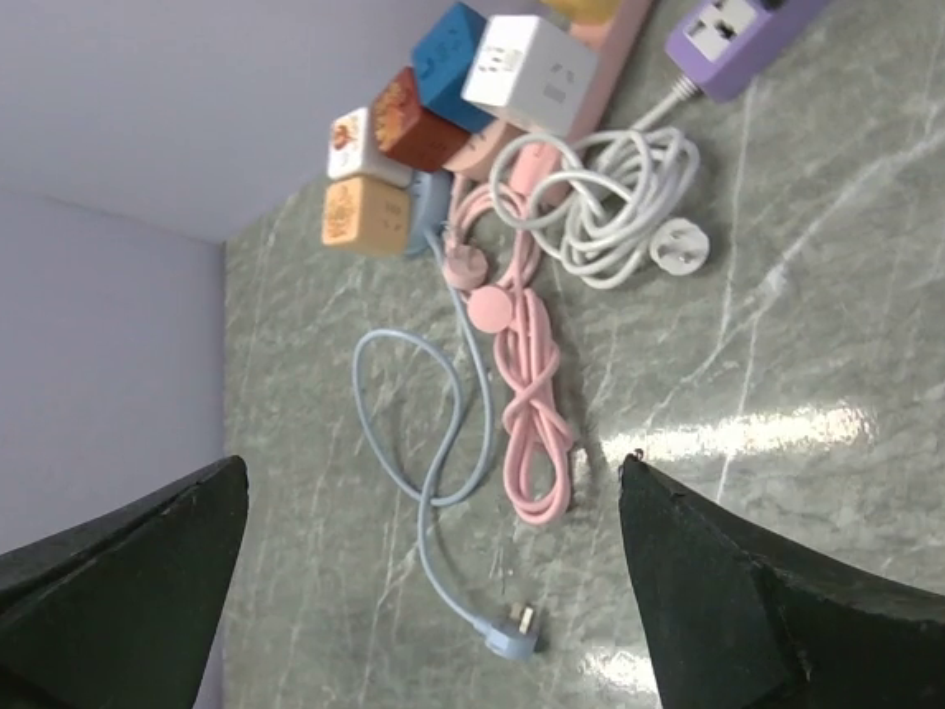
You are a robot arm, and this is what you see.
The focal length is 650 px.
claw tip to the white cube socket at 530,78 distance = 360 mm
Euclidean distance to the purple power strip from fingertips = 371 mm
